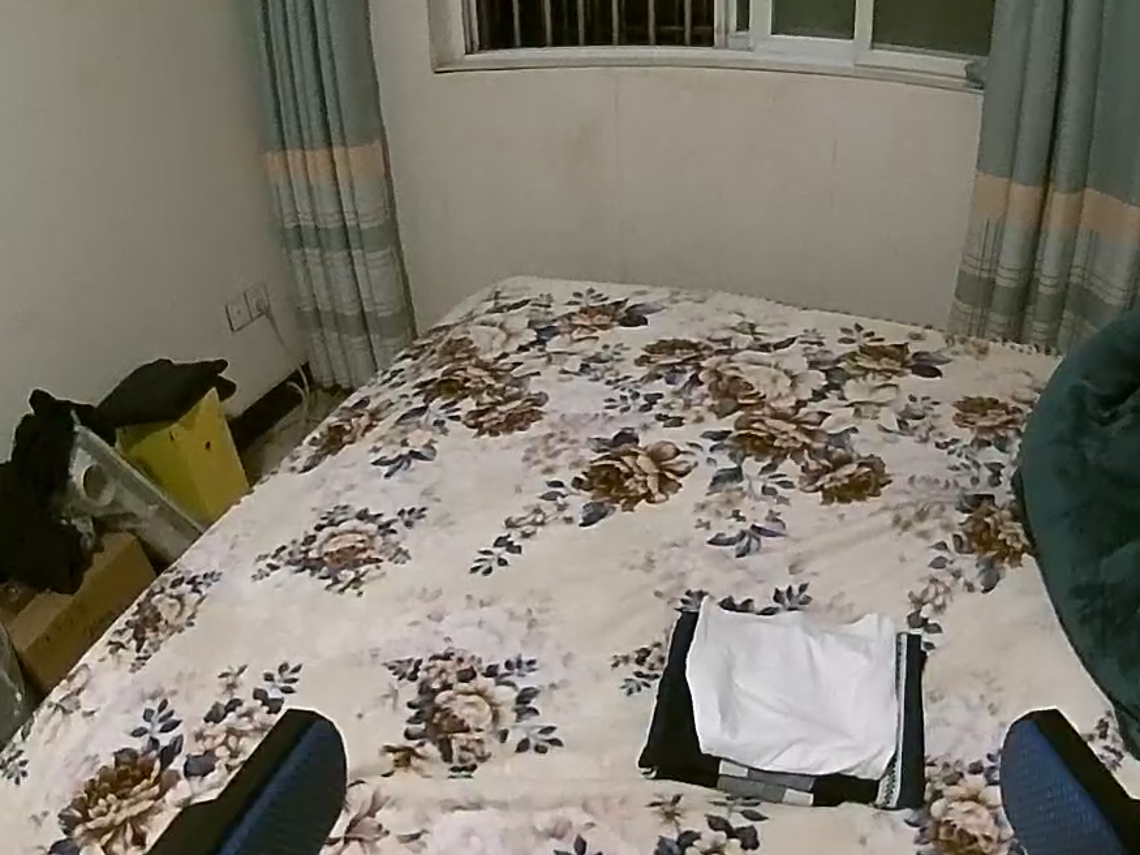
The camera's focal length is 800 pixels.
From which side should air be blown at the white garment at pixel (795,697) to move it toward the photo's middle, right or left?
right
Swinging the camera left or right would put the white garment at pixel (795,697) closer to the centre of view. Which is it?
right
